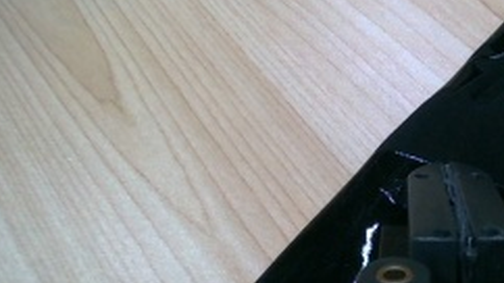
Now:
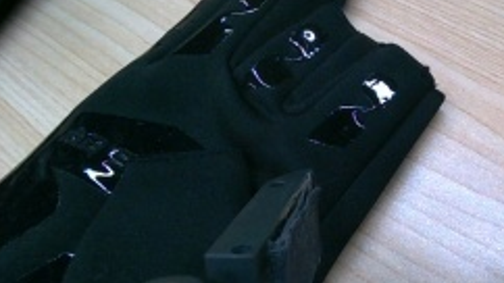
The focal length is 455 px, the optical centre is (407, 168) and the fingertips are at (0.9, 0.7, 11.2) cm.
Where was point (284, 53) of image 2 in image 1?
out of view
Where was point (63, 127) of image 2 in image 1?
[372, 166]
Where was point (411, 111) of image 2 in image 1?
out of view
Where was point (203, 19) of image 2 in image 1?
out of view
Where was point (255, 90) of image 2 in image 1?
out of view
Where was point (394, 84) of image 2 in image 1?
out of view
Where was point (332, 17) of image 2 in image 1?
out of view
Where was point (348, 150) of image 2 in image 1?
out of view
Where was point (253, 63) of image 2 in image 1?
out of view
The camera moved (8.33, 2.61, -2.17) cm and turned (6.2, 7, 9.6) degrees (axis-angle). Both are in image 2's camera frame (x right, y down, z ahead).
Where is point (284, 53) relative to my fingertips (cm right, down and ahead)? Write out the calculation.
Same point in image 1: out of view, so can't triangulate
Depth by eye ≈ 14.5 cm
Right of the camera = (x - centre x) · depth / focal length = (284 - 407) · 14.5 / 455 = -3.9 cm
Down from the camera = (y - centre y) · depth / focal length = (53 - 168) · 14.5 / 455 = -3.7 cm
Offset = (right, down, depth) - fingertips = (-3.9, -3.7, 14.5) - (0.9, 0.7, 11.2) = (-4.8, -4.4, 3.3) cm
Would the fingertips close on that exact spot? no
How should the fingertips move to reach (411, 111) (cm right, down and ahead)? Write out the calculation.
Same point in image 1: out of view, so can't triangulate
Depth by eye ≈ 14.2 cm
Right of the camera = (x - centre x) · depth / focal length = (411 - 407) · 14.2 / 455 = 0.1 cm
Down from the camera = (y - centre y) · depth / focal length = (111 - 168) · 14.2 / 455 = -1.8 cm
Offset = (right, down, depth) - fingertips = (0.1, -1.8, 14.2) - (0.9, 0.7, 11.2) = (-0.8, -2.5, 3.0) cm
Would the fingertips close on that exact spot? no
